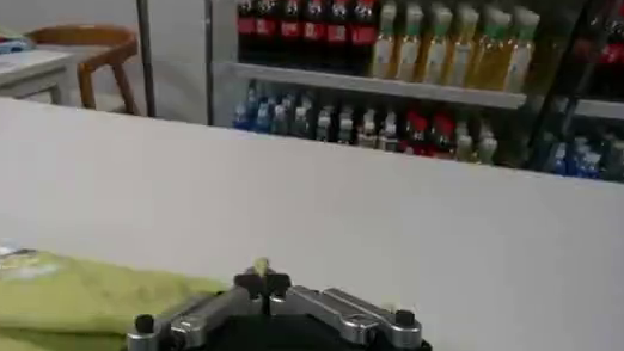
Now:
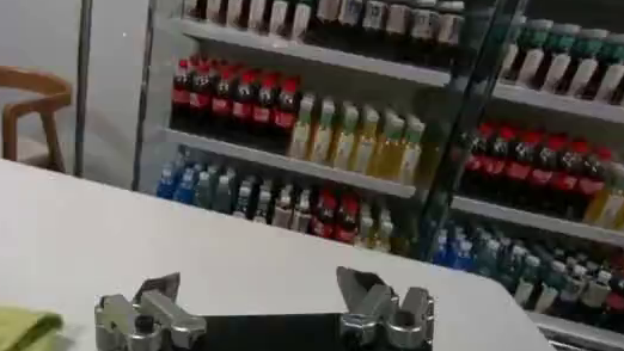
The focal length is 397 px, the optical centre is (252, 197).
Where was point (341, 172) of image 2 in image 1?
[433, 88]
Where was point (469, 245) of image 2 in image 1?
[596, 157]
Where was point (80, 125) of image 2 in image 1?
[148, 72]
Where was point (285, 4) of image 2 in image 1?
out of view
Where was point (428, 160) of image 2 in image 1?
[543, 60]
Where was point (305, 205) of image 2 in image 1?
[391, 130]
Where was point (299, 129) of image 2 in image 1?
[381, 44]
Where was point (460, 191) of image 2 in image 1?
[588, 93]
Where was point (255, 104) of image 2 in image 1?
[328, 22]
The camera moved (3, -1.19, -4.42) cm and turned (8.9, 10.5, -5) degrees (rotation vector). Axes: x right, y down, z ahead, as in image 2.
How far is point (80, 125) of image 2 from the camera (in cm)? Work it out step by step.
Same point in image 1: (148, 72)
Lens distortion: small
With the camera's turn undone = (148, 72) rotated by (-8.9, -10.5, 5) degrees = (80, 120)
Disparity in y = 120 - 125 = -5 px, too small to triangulate
Depth ≈ 204.3 cm
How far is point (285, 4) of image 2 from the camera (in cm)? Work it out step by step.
Same point in image 1: out of view, so can't triangulate
Depth ≈ 121.6 cm
